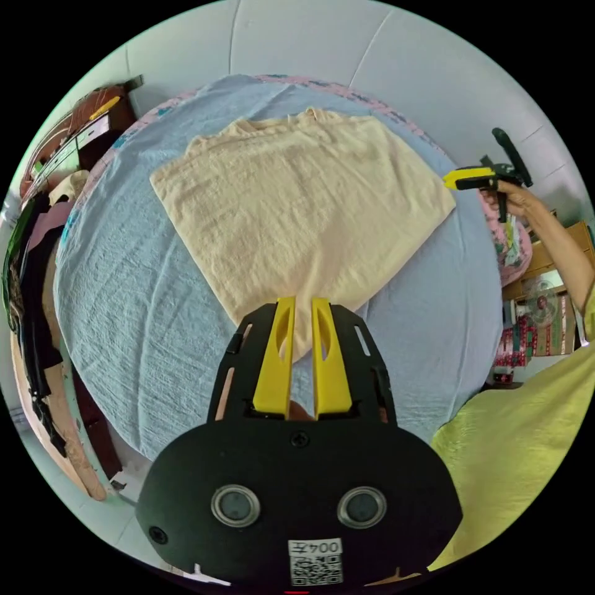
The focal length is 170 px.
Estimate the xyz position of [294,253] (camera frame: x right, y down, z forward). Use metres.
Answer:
(-0.007, -0.059, 0.205)

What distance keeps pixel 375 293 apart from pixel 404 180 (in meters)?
0.291

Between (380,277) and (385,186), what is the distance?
0.641 feet

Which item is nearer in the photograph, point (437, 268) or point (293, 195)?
point (293, 195)

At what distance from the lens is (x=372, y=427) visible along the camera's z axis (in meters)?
0.048

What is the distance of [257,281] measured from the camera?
190 millimetres

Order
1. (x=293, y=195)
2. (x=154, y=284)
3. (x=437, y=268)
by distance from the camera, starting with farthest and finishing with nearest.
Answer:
(x=437, y=268) > (x=293, y=195) > (x=154, y=284)

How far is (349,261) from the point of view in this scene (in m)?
0.226

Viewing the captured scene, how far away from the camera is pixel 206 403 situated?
0.172 metres

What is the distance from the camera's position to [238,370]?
7.2 cm

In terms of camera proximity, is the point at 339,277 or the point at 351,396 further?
the point at 339,277

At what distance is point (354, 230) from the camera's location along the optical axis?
235mm

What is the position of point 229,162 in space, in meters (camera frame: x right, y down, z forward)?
(-0.108, -0.212, 0.203)

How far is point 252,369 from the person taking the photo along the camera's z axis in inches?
2.87

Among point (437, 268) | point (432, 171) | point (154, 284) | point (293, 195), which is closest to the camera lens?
point (154, 284)

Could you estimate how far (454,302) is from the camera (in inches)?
10.89

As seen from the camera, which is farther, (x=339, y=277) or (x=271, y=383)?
(x=339, y=277)

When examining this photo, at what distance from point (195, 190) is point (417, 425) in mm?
521

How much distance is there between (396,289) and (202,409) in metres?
0.317

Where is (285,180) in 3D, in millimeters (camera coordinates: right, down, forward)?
(-22, -179, 222)

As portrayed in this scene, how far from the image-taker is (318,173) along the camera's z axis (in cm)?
23.8

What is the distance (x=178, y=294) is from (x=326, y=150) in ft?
1.133

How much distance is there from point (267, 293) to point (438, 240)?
366 mm
